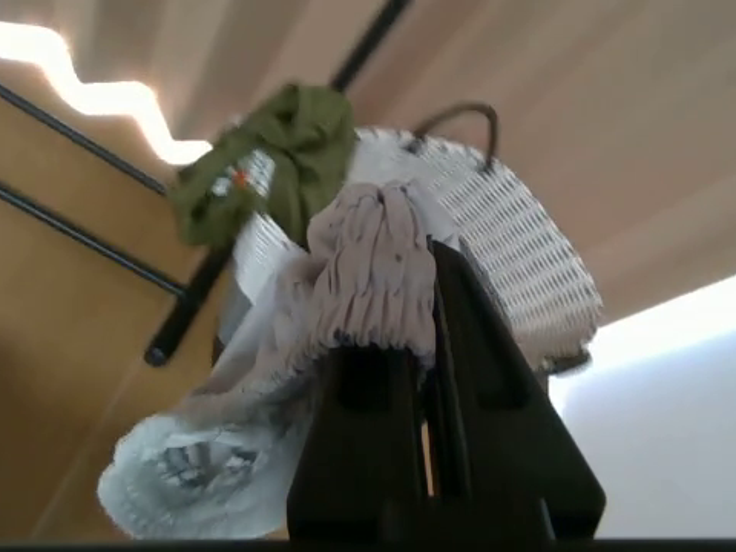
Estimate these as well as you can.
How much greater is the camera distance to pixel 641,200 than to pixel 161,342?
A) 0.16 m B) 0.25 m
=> A
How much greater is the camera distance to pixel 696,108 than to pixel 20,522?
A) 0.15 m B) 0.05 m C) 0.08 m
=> A
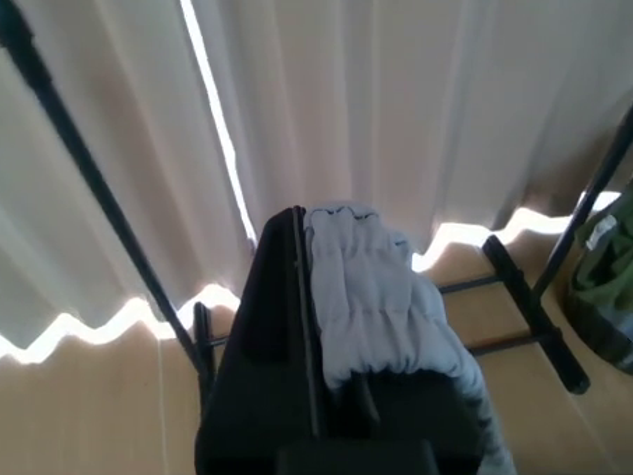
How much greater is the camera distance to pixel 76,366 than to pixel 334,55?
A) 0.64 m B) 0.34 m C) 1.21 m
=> B
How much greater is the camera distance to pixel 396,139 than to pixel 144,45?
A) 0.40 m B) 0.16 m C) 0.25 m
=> C
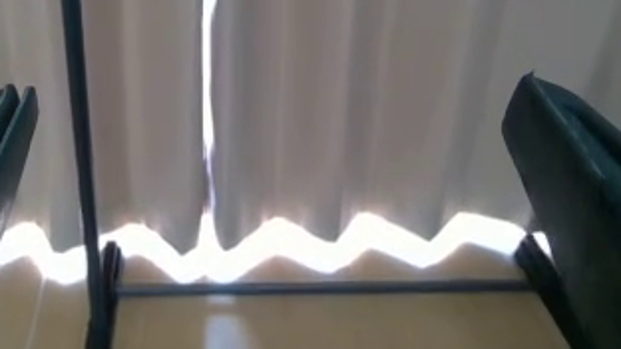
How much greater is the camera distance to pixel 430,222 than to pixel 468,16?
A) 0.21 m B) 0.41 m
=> A
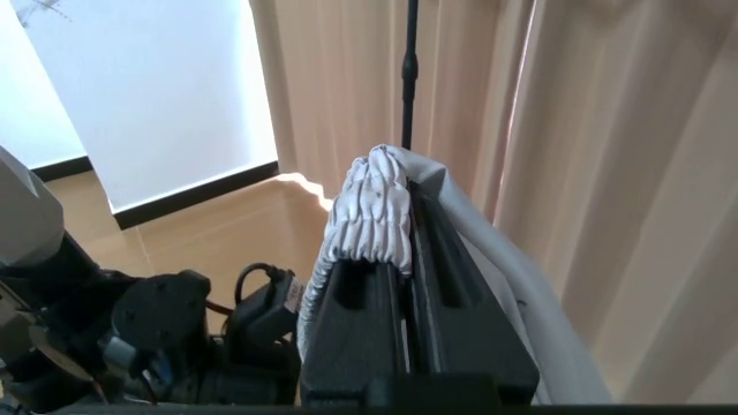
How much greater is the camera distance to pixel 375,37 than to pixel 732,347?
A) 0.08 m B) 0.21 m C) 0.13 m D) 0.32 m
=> D
